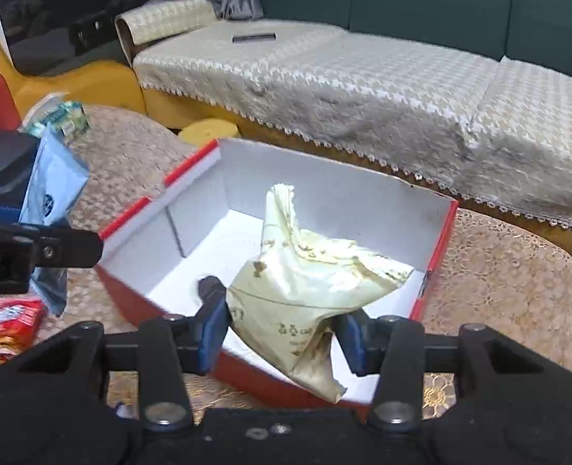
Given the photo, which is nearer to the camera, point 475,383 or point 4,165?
point 475,383

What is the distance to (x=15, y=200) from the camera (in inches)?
17.80

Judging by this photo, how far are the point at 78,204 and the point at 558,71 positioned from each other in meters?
1.433

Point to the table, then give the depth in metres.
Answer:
[526, 288], 0.374 metres

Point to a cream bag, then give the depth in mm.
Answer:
(311, 288), 117 mm

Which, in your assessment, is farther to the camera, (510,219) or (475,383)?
(510,219)

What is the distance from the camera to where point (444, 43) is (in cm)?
122.1

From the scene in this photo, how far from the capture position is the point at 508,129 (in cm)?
75.3

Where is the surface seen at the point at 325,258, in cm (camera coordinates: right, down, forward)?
(1.2, 0.8, 12.3)

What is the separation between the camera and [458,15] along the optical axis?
1.137 m

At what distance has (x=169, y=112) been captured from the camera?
1414 mm

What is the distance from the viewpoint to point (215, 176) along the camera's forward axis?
17.98 inches

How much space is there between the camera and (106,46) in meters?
1.729

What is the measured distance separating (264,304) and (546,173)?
86.7 cm

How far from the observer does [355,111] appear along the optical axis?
953 millimetres

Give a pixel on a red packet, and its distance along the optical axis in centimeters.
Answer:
[6,328], 34.2 centimeters

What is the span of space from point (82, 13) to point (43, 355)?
2.103m

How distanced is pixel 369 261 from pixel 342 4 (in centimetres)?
156.8

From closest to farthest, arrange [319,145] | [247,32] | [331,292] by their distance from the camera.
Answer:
[331,292]
[319,145]
[247,32]

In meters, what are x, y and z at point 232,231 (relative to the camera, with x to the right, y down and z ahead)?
(-0.065, 0.000, 0.476)
